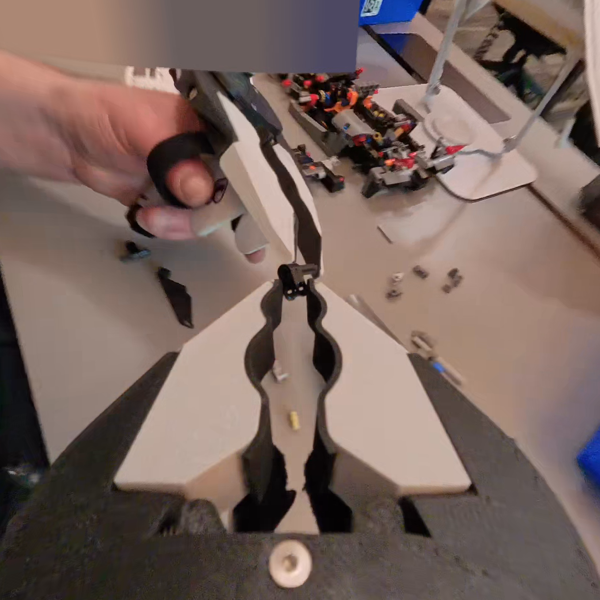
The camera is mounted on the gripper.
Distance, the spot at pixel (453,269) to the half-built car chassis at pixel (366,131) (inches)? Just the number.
6.8

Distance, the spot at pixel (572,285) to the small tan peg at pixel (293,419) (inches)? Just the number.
14.2

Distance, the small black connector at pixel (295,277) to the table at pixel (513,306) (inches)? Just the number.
12.3

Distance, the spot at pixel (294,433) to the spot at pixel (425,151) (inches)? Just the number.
15.9

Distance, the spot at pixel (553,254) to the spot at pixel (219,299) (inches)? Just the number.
15.4

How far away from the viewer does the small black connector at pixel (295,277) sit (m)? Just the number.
0.148

